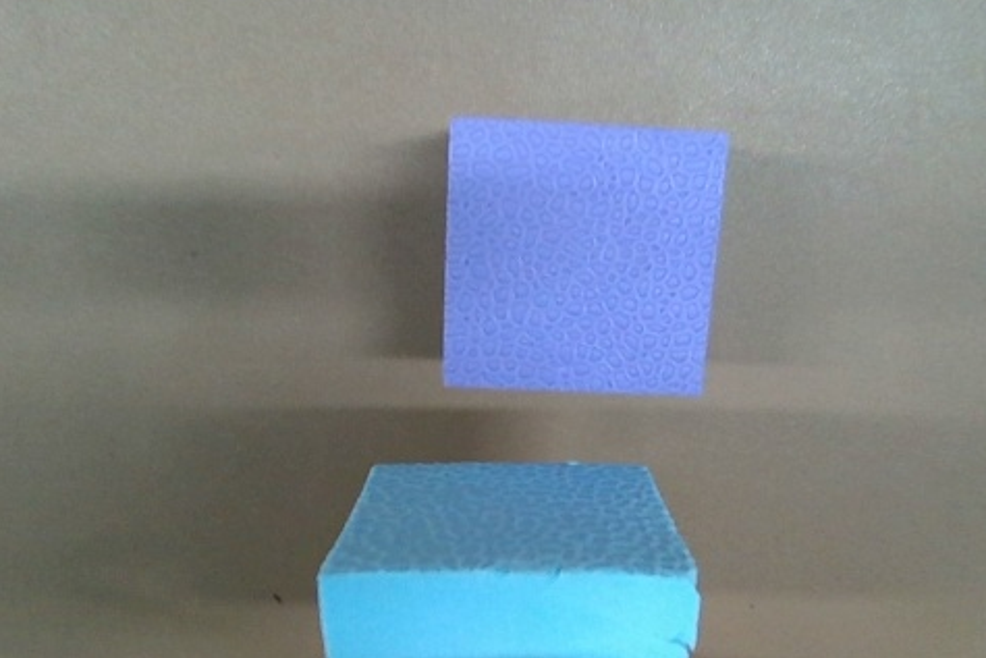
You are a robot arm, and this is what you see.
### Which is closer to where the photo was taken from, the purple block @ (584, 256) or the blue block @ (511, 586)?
I'd say the blue block.

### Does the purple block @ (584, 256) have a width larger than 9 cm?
nope

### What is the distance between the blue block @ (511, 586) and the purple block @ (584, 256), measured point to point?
I get 7.9 cm.

